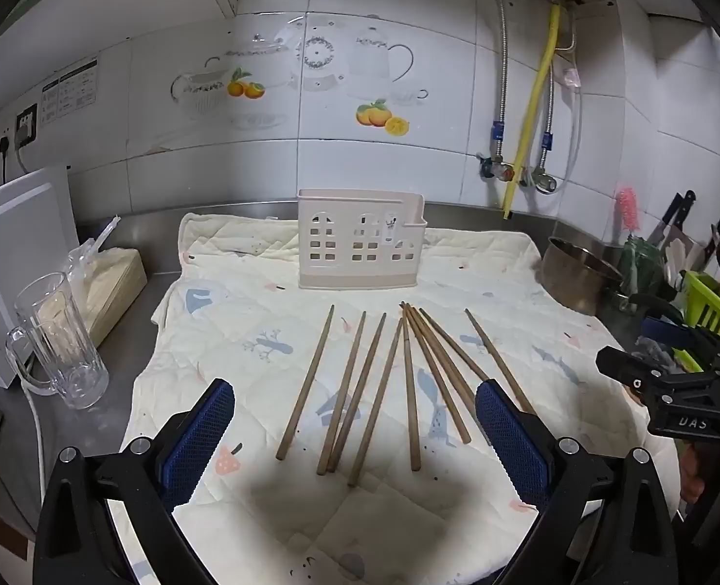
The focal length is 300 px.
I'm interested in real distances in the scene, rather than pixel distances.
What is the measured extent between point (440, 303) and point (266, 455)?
0.327 m

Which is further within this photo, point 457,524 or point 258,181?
point 258,181

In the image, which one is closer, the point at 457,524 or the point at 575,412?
the point at 457,524

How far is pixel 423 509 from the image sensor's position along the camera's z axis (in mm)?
179

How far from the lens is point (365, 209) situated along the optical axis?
1.319 feet

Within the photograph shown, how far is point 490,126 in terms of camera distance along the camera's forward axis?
0.510 m

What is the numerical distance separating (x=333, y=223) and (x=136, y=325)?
326 millimetres

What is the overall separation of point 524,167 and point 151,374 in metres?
0.760

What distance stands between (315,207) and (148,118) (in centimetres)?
36.6

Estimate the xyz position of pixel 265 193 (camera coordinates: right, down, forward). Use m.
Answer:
(-0.166, -0.175, 0.494)

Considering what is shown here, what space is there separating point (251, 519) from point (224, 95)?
564mm

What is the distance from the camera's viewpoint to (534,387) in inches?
11.58

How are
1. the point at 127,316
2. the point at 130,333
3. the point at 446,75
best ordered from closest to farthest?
the point at 130,333 < the point at 127,316 < the point at 446,75

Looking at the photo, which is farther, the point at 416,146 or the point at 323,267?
the point at 416,146

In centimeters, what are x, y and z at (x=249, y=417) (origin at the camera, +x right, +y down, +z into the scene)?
(-10.0, 11.4, 24.3)

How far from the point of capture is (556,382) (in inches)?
11.77

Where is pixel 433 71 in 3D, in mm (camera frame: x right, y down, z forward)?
(138, -411, 436)

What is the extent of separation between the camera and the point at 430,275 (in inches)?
20.81

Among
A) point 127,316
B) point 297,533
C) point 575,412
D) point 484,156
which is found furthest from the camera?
point 484,156

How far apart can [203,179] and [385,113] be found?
13.52 inches

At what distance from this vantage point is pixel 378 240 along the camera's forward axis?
16.95 inches

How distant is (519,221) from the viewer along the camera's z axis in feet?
2.008

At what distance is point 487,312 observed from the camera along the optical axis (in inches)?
17.03
